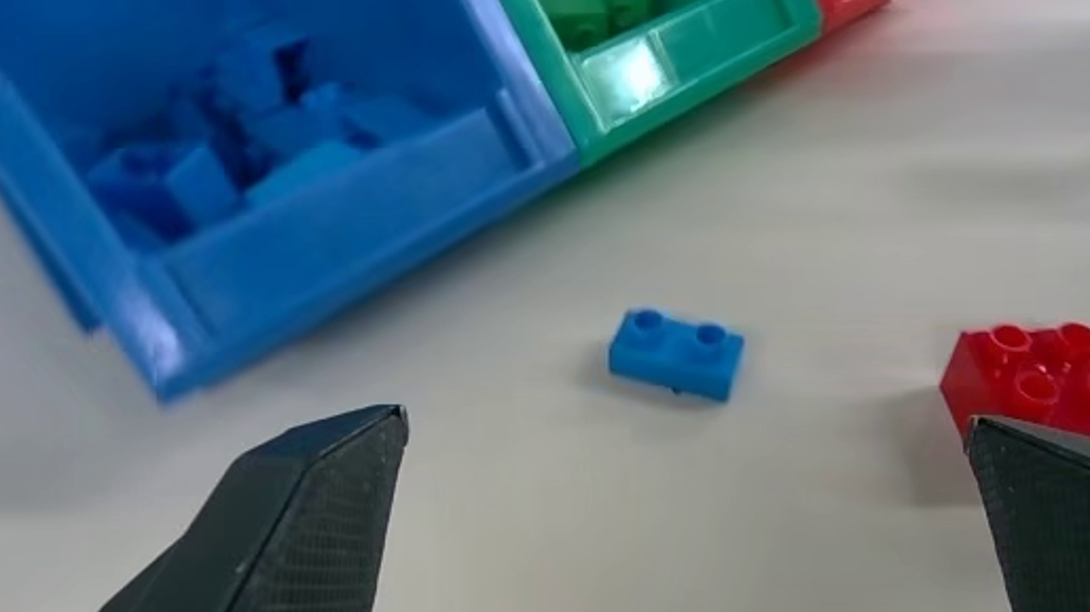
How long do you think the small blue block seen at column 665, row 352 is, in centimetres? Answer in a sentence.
The longest visible dimension of the small blue block seen at column 665, row 352 is 3.2 centimeters.
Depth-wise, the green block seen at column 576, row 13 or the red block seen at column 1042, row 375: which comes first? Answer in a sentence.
Of the green block seen at column 576, row 13 and the red block seen at column 1042, row 375, the shallower in depth is the red block.
